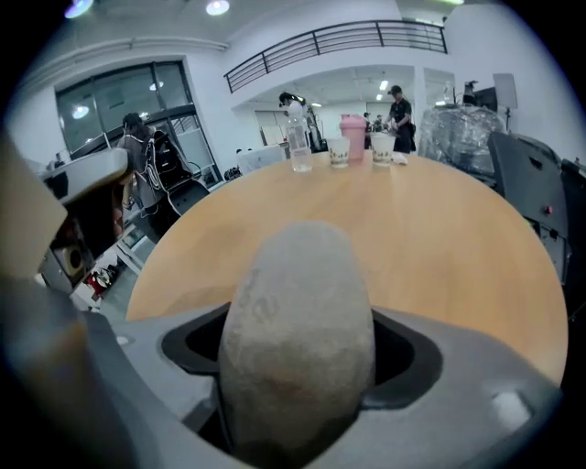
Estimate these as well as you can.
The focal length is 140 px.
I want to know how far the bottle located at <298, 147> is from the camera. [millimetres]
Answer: 364 mm from the camera.
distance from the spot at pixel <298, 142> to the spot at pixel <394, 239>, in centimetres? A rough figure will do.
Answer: About 36 cm.
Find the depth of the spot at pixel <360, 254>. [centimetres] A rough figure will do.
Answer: The spot at pixel <360, 254> sits about 15 cm away.
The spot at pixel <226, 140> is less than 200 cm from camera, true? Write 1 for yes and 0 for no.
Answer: 0
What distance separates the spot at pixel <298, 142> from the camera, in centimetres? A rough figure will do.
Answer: The depth is 35 cm.
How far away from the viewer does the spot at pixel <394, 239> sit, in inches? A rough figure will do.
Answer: 6 in, roughly.
